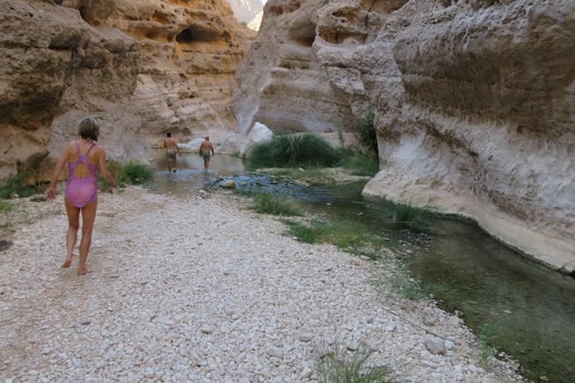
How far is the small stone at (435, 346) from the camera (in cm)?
326.2
